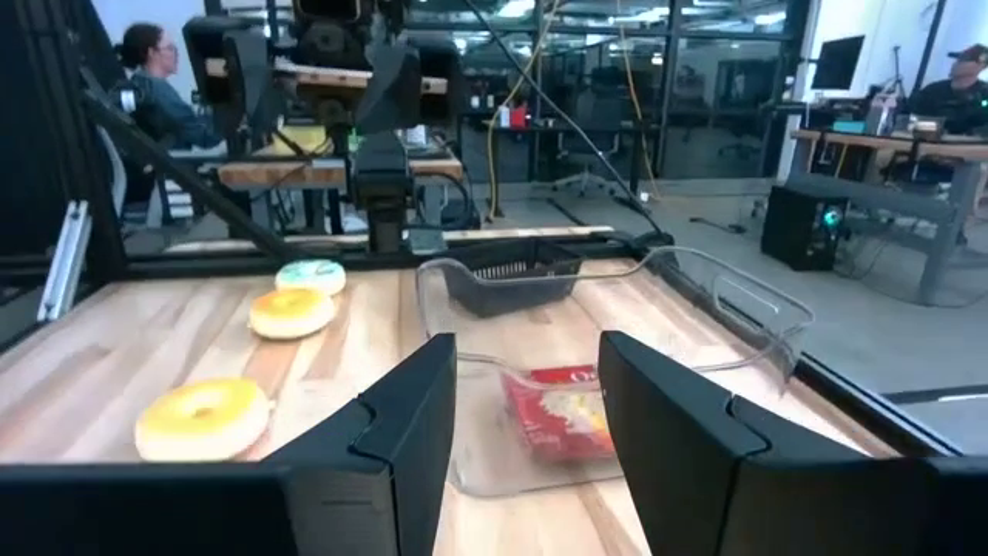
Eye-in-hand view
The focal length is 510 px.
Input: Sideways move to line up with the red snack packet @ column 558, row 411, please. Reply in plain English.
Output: The off-center distance of the red snack packet @ column 558, row 411 from the gripper centerline is 3.6 centimeters to the right.
